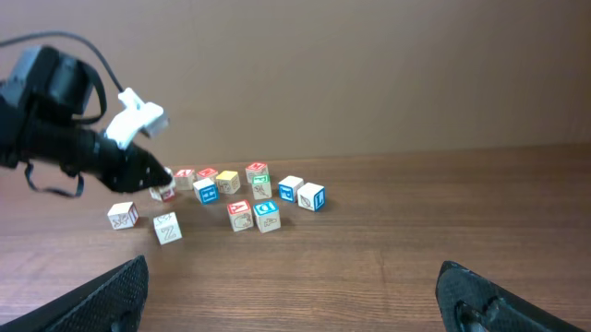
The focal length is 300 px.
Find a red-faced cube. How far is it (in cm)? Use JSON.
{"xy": [122, 215], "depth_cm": 45.3}
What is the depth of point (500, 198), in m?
0.44
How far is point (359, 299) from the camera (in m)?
0.31
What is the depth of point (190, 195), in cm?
54.0
